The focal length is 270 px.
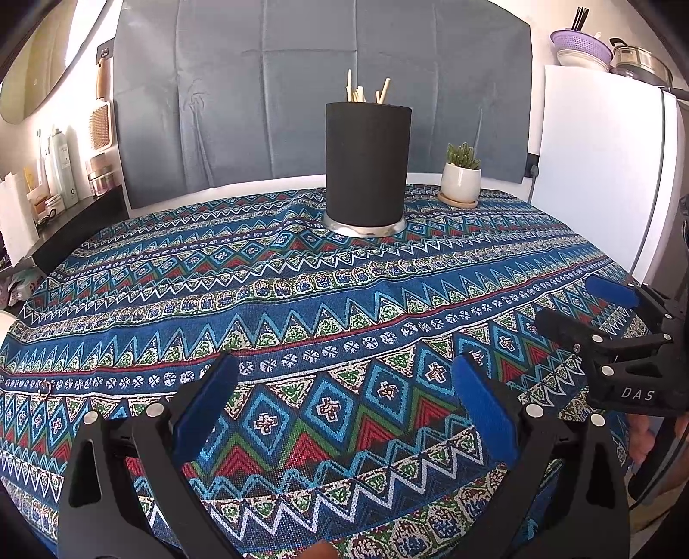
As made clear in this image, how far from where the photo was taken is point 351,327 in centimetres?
19.8

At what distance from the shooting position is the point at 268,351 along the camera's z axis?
17.6 centimetres

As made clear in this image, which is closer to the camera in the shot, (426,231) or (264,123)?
(426,231)

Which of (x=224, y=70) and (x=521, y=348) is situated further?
(x=224, y=70)

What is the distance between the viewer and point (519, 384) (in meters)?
0.145

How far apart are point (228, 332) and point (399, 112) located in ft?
0.933

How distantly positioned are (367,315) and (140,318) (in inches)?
8.19

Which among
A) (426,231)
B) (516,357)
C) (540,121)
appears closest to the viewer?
(516,357)

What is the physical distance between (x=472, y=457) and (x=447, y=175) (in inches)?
18.18

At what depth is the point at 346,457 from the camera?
0.380ft

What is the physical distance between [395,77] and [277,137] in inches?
12.40

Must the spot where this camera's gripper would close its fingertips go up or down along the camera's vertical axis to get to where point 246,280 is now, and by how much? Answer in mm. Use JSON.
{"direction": "up", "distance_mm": 35}

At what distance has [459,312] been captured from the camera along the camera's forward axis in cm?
21.1

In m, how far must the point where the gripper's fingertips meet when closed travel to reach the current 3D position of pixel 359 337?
0.060

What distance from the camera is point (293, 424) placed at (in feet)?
0.431

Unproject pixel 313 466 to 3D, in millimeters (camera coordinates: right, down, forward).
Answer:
(-15, 95, 111)

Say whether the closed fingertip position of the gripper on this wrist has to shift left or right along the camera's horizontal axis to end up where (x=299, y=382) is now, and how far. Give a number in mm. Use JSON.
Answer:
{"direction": "left", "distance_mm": 27}

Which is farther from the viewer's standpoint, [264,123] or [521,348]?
[264,123]

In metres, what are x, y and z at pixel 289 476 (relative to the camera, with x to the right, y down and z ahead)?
(-0.027, 0.099, 0.106)

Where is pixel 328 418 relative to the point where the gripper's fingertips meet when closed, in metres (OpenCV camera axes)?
(-0.008, 0.043, 0.005)

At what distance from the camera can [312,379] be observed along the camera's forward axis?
0.159 m

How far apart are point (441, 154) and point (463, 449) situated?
27.12 inches

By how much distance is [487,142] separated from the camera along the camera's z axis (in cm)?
61.9

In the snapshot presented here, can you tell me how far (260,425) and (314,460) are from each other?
0.037 meters

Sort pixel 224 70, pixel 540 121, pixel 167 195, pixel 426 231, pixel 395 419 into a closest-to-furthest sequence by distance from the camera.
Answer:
pixel 395 419 < pixel 426 231 < pixel 224 70 < pixel 167 195 < pixel 540 121

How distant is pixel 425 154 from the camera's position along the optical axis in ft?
2.000

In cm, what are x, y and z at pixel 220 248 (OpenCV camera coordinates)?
(-15.2, -4.0, 30.2)
